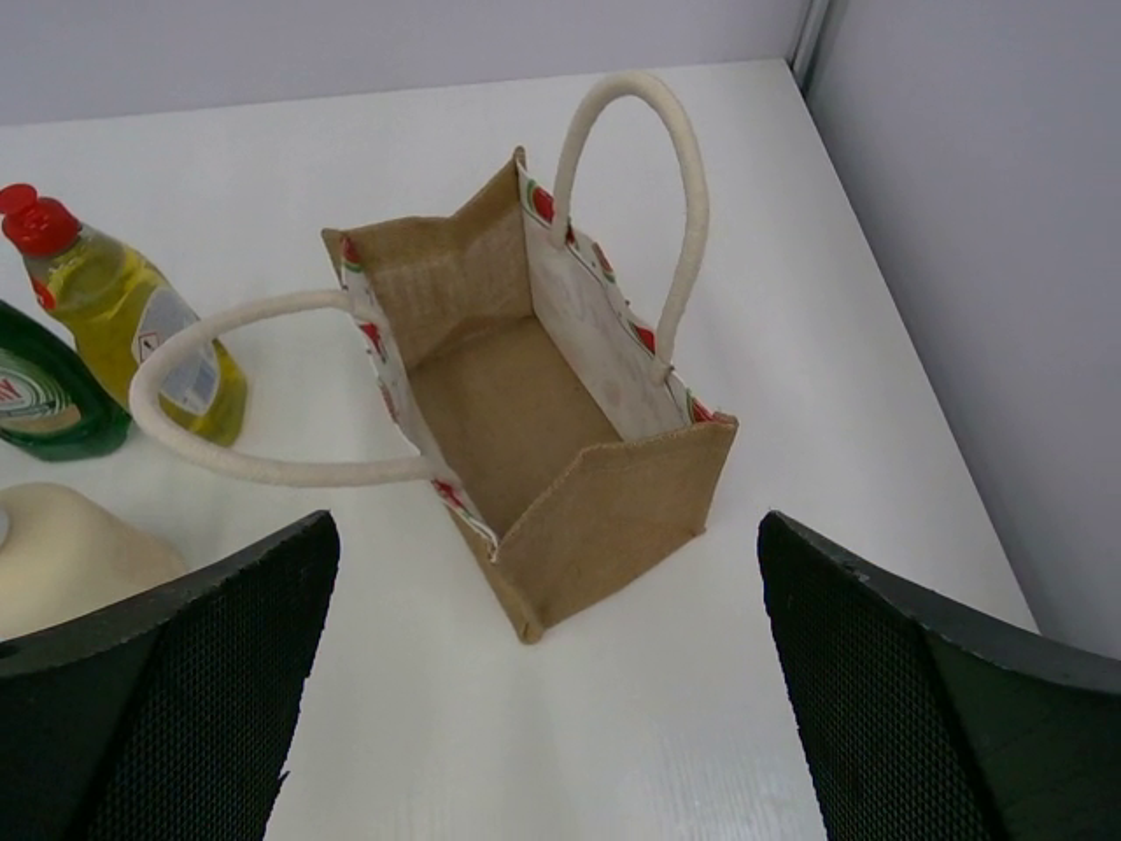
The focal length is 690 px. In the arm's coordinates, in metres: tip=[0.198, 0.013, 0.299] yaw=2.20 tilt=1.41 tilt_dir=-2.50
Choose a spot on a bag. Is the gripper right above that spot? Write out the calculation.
Bag: pixel (598, 508)
Spot straight below the gripper: (562, 716)
Offset right in the image ≈ 0.019 m
Offset up in the image ≈ 0.079 m
Image right, in the arm's axes = (cos(yaw), sin(yaw)) = (cos(2.20), sin(2.20)) = (-0.589, 0.808)
Image up, in the arm's axes = (-sin(yaw), cos(yaw)) = (-0.808, -0.589)
Move = offset right · image right + offset up · image up = 0.019 · (-0.589, 0.808) + 0.079 · (-0.808, -0.589) = (-0.075, -0.031) m
New position = tip + move = (0.198, 0.013) + (-0.075, -0.031) = (0.123, -0.018) m
Distance to move = √((-0.075)² + (-0.031)²) = 0.081 m
Lined up (within 0.02 m)? 0.081 ≥ 0.02, so no
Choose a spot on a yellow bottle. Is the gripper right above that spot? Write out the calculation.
Yellow bottle: pixel (95, 284)
Spot straight below the gripper: (562, 716)
Offset right in the image ≈ -0.243 m
Offset up in the image ≈ 0.187 m
Image right, in the arm's axes = (cos(yaw), sin(yaw)) = (cos(2.20), sin(2.20)) = (-0.589, 0.808)
Image up, in the arm's axes = (-sin(yaw), cos(yaw)) = (-0.808, -0.589)
Move = offset right · image right + offset up · image up = -0.243 · (-0.589, 0.808) + 0.187 · (-0.808, -0.589) = (-0.008, -0.306) m
New position = tip + move = (0.198, 0.013) + (-0.008, -0.306) = (0.190, -0.293) m
Distance to move = √((-0.008)² + (-0.306)²) = 0.306 m
Lined up (within 0.02 m)? 0.306 ≥ 0.02, so no
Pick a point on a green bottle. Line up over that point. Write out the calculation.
Green bottle: pixel (56, 412)
Spot straight below the gripper: (562, 716)
Offset right in the image ≈ -0.325 m
Offset up in the image ≈ 0.171 m
Image right, in the arm's axes = (cos(yaw), sin(yaw)) = (cos(2.20), sin(2.20)) = (-0.589, 0.808)
Image up, in the arm's axes = (-sin(yaw), cos(yaw)) = (-0.808, -0.589)
Move = offset right · image right + offset up · image up = -0.325 · (-0.589, 0.808) + 0.171 · (-0.808, -0.589) = (0.053, -0.363) m
New position = tip + move = (0.198, 0.013) + (0.053, -0.363) = (0.251, -0.350) m
Distance to move = √(0.053² + (-0.363)²) = 0.367 m
Lined up to begin with (within 0.02 m)? 0.367 ≥ 0.02, so no
